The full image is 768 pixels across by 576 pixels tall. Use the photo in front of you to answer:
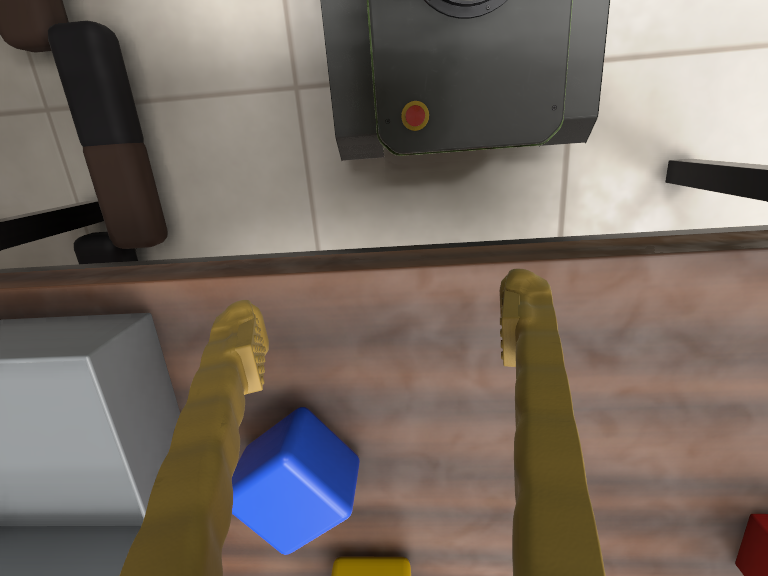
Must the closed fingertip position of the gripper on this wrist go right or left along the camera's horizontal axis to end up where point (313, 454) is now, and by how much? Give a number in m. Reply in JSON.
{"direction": "left", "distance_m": 0.041}

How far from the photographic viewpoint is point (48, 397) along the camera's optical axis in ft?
0.921

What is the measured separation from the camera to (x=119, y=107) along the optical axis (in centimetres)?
88.7

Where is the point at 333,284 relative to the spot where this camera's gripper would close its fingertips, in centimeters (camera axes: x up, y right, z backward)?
(1.2, -2.9, -7.0)

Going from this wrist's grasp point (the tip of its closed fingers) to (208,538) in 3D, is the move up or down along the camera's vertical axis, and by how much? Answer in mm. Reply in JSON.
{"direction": "down", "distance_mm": 34}

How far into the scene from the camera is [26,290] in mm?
256

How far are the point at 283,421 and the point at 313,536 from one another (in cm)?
7.0

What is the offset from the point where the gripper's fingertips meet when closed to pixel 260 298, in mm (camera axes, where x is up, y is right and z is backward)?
(4, -74, -76)

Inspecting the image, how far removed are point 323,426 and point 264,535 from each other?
2.77 inches

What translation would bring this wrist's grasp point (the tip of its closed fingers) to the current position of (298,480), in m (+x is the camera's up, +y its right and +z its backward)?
(-0.099, -0.047, -0.059)

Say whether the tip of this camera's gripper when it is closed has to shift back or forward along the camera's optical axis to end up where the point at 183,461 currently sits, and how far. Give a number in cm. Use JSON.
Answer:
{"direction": "back", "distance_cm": 8.6}

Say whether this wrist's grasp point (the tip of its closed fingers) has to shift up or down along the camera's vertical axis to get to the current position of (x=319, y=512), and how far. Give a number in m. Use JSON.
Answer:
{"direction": "down", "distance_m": 0.121}

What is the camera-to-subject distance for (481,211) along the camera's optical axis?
993 mm

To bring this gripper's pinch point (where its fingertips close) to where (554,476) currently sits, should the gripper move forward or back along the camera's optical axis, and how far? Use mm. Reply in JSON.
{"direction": "back", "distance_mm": 101}

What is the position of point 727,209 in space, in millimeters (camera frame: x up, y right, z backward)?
(183, 801, -959)

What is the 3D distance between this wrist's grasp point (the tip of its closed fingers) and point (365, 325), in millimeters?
80

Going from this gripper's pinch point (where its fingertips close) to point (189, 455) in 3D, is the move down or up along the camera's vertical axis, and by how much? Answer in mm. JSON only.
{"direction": "down", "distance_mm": 27}

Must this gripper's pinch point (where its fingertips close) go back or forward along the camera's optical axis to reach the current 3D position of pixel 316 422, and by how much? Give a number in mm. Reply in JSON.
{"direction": "forward", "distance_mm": 95}

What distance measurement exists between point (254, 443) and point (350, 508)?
0.078 metres

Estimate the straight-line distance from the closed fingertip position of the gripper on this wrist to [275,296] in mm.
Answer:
99
